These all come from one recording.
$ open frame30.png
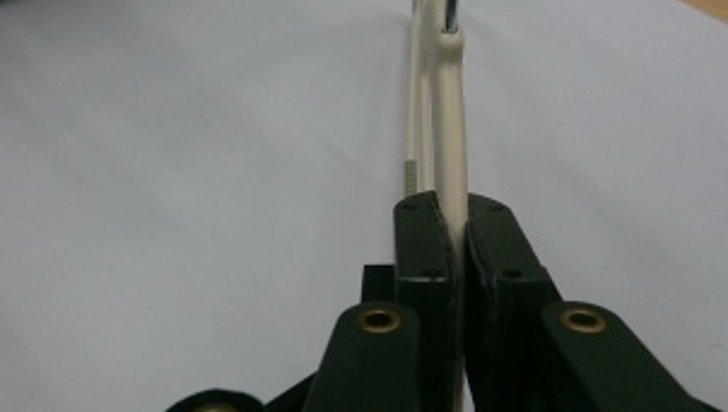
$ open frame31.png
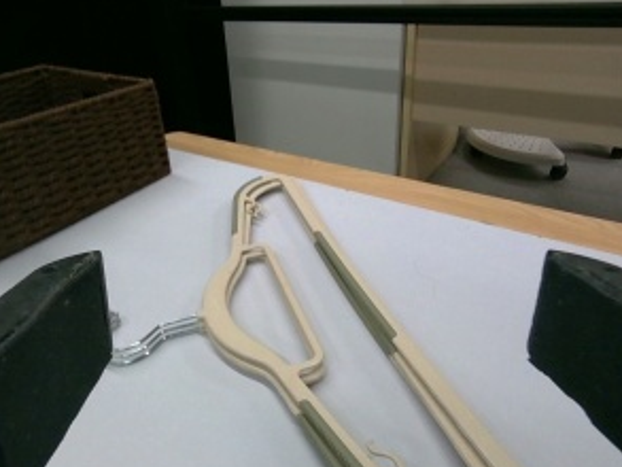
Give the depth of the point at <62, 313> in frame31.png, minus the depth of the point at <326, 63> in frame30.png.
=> -23.1 cm
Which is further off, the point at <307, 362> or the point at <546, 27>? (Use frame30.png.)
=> the point at <546, 27>
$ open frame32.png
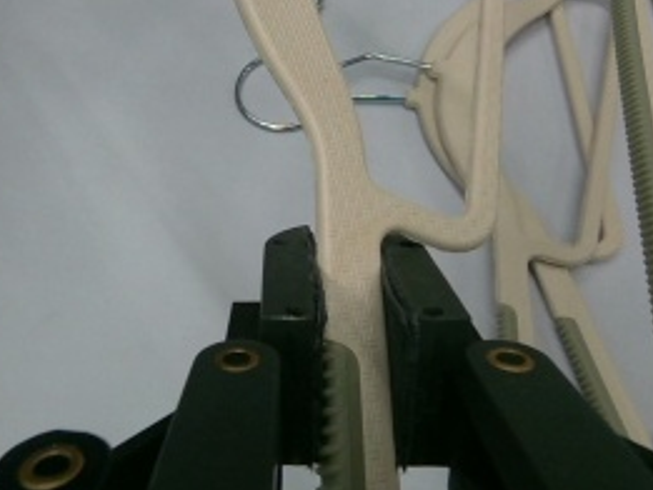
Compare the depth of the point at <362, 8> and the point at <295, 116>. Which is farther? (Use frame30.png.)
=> the point at <362, 8>
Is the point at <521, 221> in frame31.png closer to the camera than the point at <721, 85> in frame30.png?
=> no
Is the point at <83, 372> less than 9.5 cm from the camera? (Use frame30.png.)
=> no
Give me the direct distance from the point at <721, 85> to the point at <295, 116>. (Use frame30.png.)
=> around 24.9 cm
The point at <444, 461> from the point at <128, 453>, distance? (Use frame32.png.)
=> around 4.4 cm
